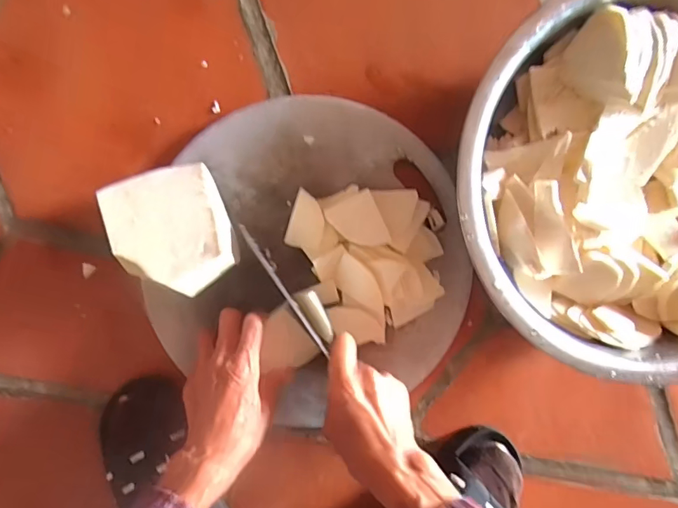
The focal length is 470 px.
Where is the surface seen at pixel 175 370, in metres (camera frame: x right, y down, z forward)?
(-0.155, 0.110, 0.439)

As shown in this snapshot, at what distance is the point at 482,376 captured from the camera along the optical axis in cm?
48.2

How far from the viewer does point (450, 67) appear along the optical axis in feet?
1.412

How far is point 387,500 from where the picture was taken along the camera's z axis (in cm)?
34.2

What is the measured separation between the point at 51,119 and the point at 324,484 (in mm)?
436

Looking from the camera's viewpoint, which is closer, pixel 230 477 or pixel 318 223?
pixel 230 477

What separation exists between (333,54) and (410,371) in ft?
1.036

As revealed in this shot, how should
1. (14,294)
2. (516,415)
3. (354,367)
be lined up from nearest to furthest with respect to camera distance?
(354,367) < (14,294) < (516,415)

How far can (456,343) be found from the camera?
1.558 feet

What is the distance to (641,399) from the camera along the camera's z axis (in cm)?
49.5

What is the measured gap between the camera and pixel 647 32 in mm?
378

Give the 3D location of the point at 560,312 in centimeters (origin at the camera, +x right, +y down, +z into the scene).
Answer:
(19.7, 5.2, 42.6)

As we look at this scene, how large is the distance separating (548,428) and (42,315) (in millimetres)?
515

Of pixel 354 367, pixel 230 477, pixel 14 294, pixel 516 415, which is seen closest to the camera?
pixel 230 477

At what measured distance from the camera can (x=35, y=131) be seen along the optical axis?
415mm

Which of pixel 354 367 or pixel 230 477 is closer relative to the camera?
pixel 230 477

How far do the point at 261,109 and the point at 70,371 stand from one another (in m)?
0.307

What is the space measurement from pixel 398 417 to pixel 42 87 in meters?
0.423

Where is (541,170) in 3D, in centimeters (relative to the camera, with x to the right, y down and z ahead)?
(17.0, -7.1, 40.3)

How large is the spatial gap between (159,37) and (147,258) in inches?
8.30

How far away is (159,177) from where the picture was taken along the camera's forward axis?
15.80 inches

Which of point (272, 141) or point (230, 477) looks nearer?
point (230, 477)

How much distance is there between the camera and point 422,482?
34.2 cm
